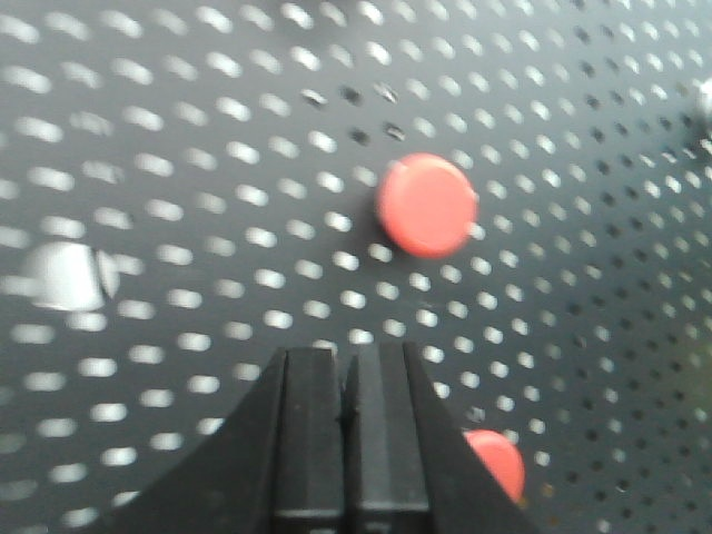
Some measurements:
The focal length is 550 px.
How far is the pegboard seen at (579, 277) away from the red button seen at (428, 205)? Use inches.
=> Approximately 4.1 in.
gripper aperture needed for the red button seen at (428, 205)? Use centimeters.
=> Approximately 4.1 cm.
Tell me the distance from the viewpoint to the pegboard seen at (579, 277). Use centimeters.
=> Approximately 26.8 cm.
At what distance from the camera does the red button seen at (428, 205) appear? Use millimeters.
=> Approximately 212 mm.
